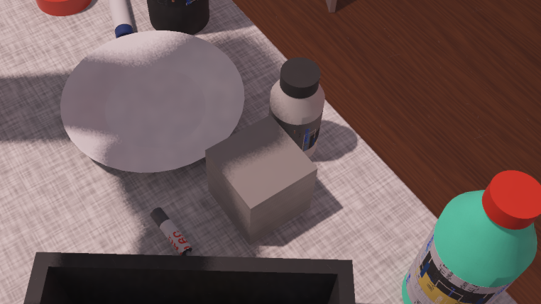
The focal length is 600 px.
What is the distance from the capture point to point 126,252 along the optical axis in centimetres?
46.1

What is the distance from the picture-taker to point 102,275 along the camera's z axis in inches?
15.12

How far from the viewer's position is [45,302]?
369mm

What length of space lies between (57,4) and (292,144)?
29.6 centimetres

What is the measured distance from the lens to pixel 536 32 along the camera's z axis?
59.46 inches

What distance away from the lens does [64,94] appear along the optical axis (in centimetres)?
51.9

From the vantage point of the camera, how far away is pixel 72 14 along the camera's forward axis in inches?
23.63

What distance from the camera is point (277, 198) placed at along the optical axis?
435 millimetres

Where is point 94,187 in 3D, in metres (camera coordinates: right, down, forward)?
(-0.144, 0.029, 0.492)

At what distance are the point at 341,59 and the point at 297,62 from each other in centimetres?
100.1

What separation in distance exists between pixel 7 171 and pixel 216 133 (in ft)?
0.57

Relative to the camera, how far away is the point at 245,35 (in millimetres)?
594

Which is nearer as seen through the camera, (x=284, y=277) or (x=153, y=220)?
(x=284, y=277)

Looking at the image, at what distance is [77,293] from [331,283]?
17.3 centimetres

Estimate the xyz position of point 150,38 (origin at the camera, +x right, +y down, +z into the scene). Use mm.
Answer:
(-113, -107, 563)

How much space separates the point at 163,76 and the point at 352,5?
1.07 m

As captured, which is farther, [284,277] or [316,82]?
[316,82]

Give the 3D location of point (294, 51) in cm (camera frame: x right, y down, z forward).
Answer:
(5.7, -24.1, 144.2)

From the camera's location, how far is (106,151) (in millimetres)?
495

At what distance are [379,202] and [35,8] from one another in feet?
1.28
